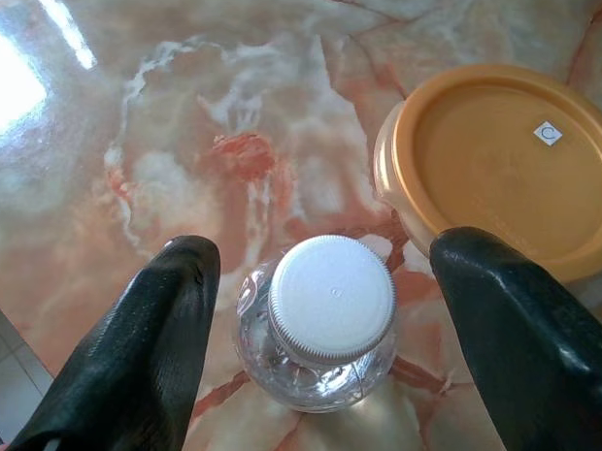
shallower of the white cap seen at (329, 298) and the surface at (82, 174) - The white cap seen at (329, 298).
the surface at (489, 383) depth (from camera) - 76 millimeters.
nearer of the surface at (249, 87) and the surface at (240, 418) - The surface at (240, 418).
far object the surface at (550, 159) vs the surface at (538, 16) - The surface at (538, 16).
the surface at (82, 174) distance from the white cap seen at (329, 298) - 223 millimeters.
